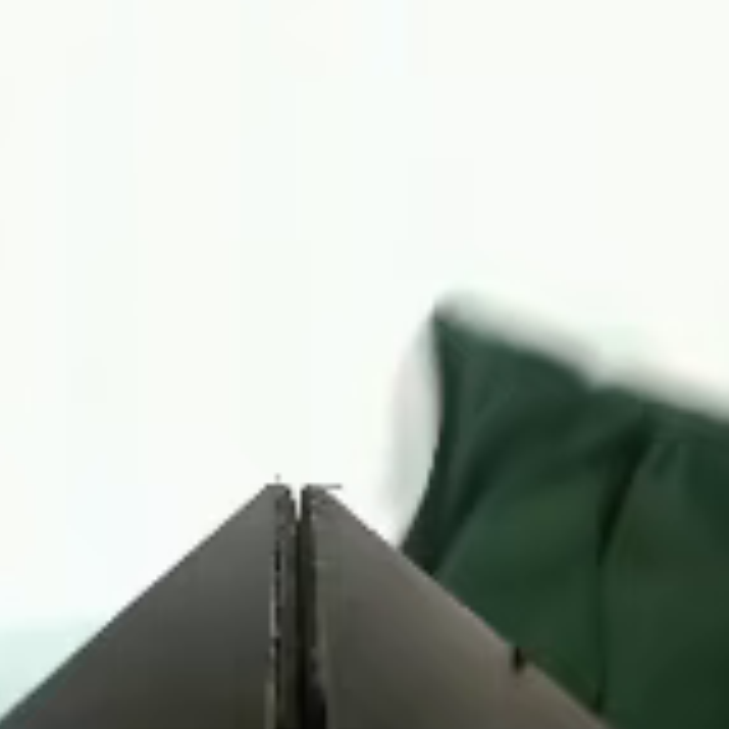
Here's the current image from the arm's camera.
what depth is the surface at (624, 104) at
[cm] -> The surface at (624, 104) sits about 61.6 centimeters away.
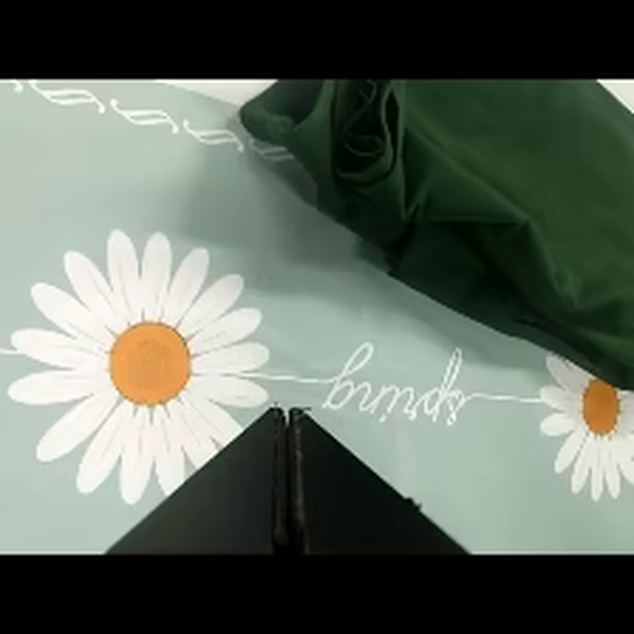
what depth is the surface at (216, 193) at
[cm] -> The surface at (216, 193) sits about 32.9 centimeters away.
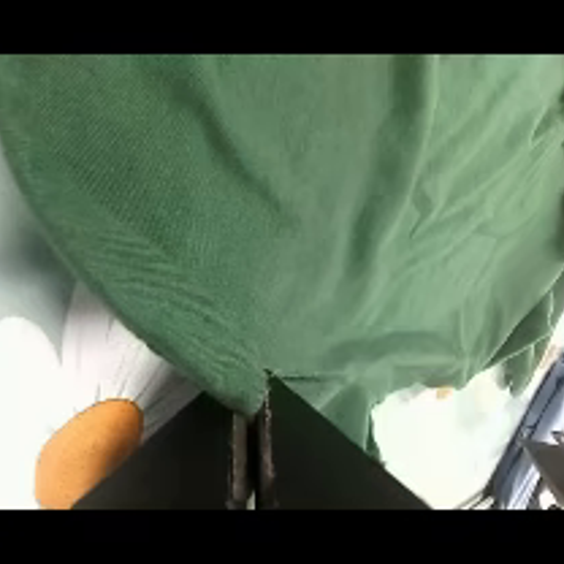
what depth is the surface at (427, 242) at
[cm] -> The surface at (427, 242) sits about 31.8 centimeters away.
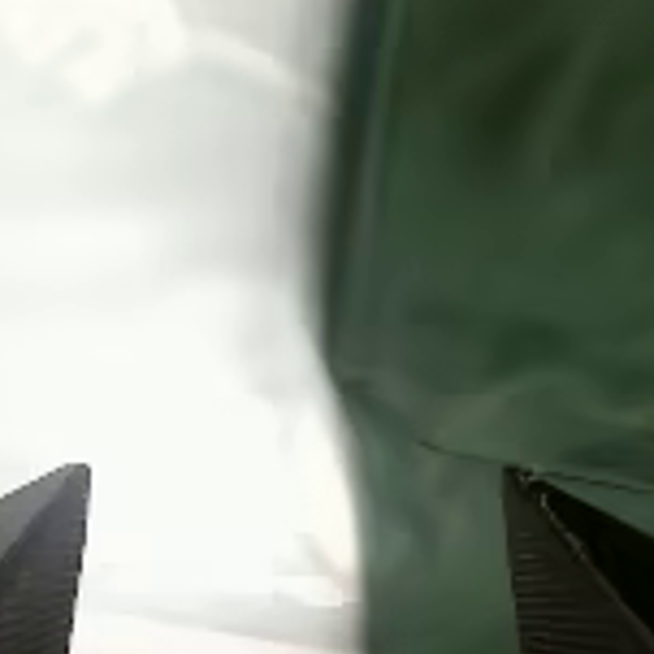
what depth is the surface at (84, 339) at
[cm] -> The surface at (84, 339) sits about 22.0 centimeters away.
